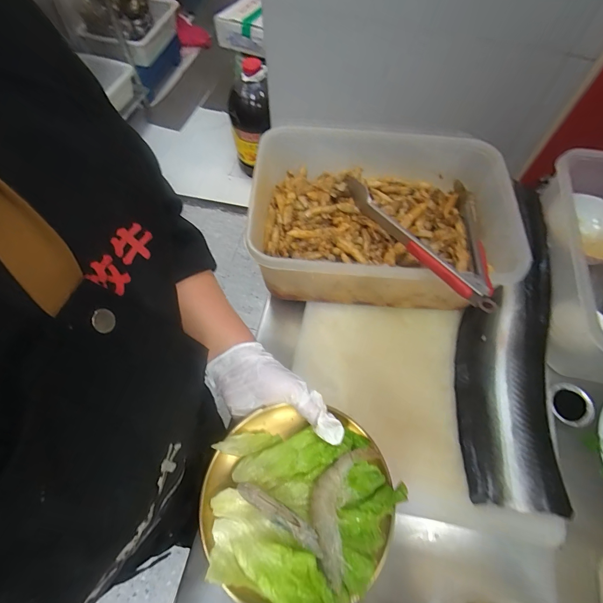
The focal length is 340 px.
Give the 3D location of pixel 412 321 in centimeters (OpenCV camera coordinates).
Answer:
(16.2, 2.9, 48.3)

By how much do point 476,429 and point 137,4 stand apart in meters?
2.566

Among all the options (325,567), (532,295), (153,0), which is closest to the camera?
(325,567)

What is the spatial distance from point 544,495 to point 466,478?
0.283ft

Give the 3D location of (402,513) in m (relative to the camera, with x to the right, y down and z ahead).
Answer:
(0.121, 0.251, 0.381)

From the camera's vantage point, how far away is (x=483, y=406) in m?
0.411

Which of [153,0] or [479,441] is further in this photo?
[153,0]

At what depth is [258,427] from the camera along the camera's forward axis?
1.061 feet

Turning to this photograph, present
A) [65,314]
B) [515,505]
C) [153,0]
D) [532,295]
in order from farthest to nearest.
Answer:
[153,0], [532,295], [515,505], [65,314]

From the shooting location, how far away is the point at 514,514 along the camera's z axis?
14.12 inches

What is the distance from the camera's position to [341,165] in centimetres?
54.2

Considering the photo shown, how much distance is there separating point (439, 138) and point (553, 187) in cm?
19.5

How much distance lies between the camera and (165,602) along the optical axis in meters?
0.965

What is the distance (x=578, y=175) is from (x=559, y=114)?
1.976 ft

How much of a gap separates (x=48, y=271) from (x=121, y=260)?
0.049m

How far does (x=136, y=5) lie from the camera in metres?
1.920

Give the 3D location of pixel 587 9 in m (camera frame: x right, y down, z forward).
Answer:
(0.697, -0.706, 0.842)

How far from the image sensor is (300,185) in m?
0.548

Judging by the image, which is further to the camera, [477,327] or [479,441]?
[477,327]

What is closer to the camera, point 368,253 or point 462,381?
point 462,381

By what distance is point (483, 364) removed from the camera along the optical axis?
1.430ft

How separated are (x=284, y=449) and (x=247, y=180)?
1566 mm

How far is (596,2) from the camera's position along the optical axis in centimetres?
82.0
